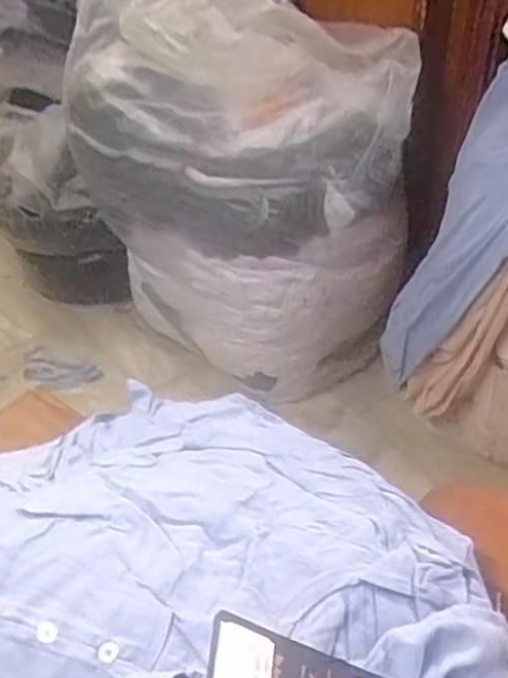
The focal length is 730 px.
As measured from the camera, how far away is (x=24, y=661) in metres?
0.386

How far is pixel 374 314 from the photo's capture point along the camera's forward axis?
55.37 inches

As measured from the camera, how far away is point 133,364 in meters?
1.507

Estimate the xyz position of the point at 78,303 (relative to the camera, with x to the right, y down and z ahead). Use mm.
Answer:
(-392, -77, 1640)

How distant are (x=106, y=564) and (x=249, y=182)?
0.839 meters

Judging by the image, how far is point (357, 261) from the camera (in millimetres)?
1297

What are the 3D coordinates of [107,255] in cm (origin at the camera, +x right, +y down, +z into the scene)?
(-29.8, -16.7, 150.4)

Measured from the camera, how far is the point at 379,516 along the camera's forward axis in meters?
0.473

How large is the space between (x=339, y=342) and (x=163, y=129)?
1.584 ft

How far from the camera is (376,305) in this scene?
1.398 meters

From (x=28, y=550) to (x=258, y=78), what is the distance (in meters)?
0.828

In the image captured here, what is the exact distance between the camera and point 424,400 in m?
1.247

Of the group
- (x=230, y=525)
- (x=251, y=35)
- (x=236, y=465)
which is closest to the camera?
(x=230, y=525)

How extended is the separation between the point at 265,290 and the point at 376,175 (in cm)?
25.3

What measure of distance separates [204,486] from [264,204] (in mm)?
718

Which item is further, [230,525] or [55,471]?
[55,471]

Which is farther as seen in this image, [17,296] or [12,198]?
[17,296]

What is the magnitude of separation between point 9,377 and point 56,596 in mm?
1121

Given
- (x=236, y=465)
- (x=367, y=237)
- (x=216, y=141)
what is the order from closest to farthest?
(x=236, y=465) < (x=216, y=141) < (x=367, y=237)

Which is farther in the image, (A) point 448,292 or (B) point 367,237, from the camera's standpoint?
(B) point 367,237

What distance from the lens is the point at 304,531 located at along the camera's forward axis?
1.482 feet

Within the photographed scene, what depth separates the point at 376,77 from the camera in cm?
113.3

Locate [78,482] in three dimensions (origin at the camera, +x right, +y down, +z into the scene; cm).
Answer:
(-12.1, 9.9, 49.4)
